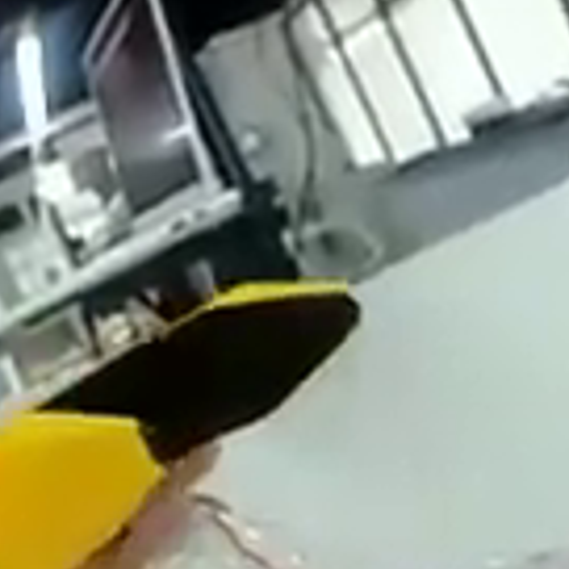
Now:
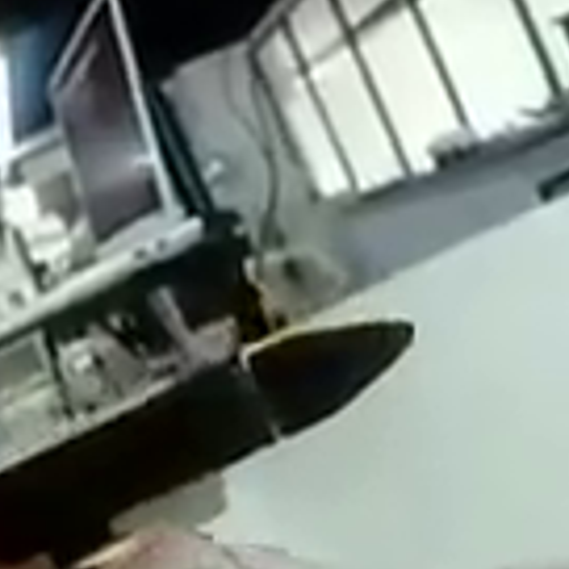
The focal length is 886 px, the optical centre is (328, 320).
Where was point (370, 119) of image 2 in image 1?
[404, 90]
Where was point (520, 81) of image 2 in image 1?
[555, 51]
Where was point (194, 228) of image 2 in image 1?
[232, 200]
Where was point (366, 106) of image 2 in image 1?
[399, 77]
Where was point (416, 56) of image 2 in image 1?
[449, 27]
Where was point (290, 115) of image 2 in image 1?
[324, 87]
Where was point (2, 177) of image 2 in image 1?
[35, 154]
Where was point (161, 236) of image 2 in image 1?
[198, 208]
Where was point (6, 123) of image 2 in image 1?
[39, 100]
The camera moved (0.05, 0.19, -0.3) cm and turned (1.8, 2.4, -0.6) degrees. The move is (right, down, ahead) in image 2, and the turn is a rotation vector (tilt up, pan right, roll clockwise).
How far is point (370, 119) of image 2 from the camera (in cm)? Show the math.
Match in image 1: (404, 90)
Lens distortion: too large to triangulate
Estimated depth ~ 481.8 cm
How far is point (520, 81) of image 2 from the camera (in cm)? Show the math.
Match in image 1: (555, 51)
Lens distortion: too large to triangulate
Estimated depth ~ 412.9 cm
